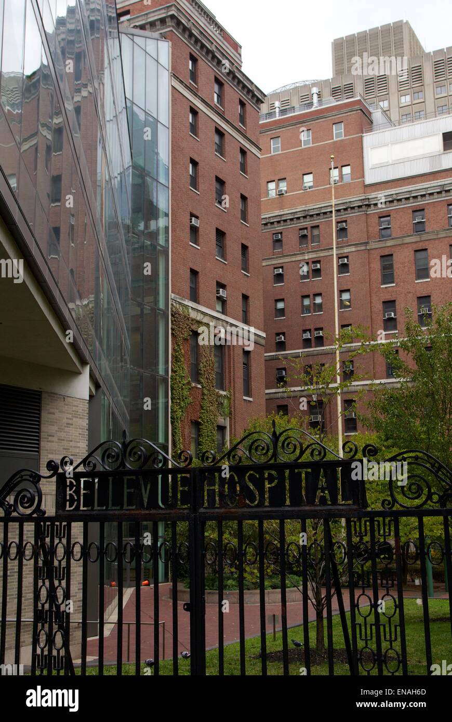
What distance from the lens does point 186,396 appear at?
117 feet

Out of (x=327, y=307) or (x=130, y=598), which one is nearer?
(x=130, y=598)

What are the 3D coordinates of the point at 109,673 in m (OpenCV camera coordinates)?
(-1.94, 5.22, 12.48)

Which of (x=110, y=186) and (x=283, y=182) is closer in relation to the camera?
(x=110, y=186)

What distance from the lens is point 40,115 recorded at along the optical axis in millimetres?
10266

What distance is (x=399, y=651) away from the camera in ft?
46.0

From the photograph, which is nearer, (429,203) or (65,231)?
(65,231)

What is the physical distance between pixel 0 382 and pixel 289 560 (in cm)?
727

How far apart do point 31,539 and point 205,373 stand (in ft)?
77.8

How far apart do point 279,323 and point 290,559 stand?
42.0m

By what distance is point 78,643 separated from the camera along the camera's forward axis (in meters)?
15.7

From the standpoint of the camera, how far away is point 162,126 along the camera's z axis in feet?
116

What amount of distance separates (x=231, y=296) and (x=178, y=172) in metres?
7.56

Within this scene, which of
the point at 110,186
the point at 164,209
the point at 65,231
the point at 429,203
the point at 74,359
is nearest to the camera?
the point at 65,231

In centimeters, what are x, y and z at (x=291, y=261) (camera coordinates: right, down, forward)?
(515, -780, 5856)

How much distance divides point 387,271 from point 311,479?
51.2 metres

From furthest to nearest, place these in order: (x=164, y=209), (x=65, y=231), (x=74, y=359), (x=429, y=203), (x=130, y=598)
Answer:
(x=429, y=203)
(x=164, y=209)
(x=130, y=598)
(x=74, y=359)
(x=65, y=231)

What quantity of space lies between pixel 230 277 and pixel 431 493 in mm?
36294

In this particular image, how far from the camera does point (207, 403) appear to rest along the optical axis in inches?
1485

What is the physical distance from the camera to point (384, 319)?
54.3 metres

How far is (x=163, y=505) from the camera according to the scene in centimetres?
626

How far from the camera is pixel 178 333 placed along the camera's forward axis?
36094 mm

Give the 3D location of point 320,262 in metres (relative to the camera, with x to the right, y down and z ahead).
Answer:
(7.29, -7.57, 57.50)
